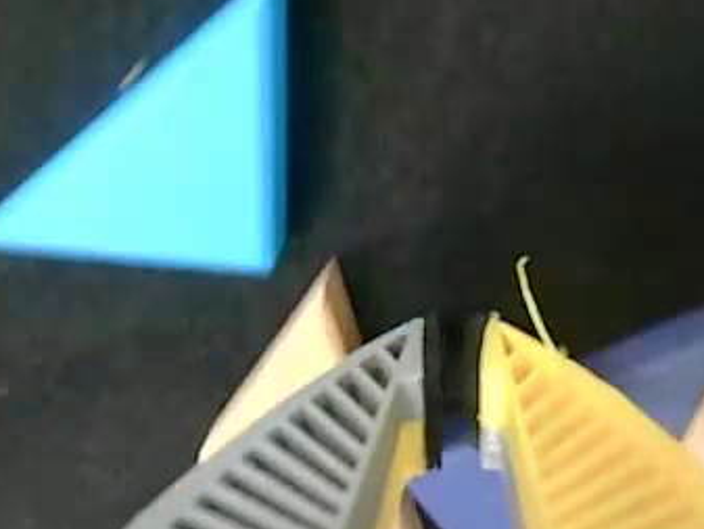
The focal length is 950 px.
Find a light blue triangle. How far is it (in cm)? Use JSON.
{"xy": [172, 180], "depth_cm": 10.2}
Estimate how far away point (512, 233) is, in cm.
11.3
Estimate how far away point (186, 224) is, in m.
0.104
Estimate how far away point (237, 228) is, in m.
0.103
